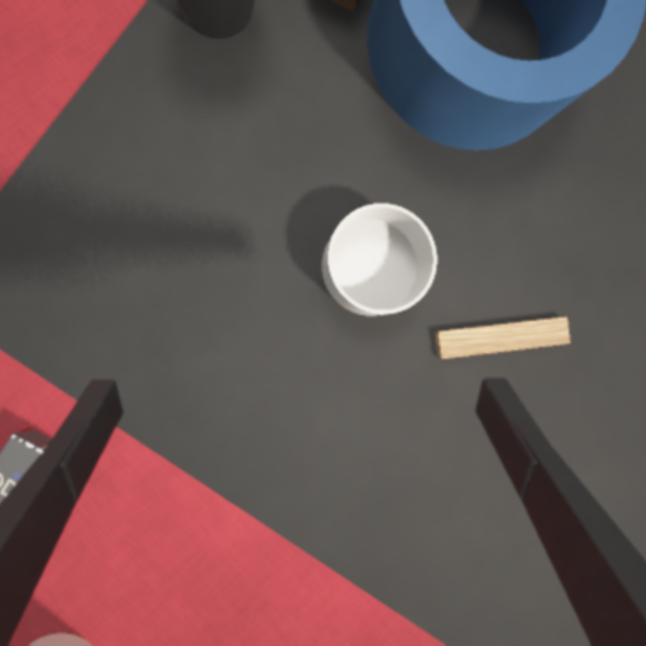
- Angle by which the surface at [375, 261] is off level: 0°
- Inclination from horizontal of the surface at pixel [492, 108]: 90°
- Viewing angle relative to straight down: 8°
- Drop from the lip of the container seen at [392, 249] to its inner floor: 2 cm
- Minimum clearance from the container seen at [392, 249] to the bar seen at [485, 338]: 2 cm
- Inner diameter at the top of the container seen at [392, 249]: 5 cm
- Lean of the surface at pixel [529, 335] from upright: 90°
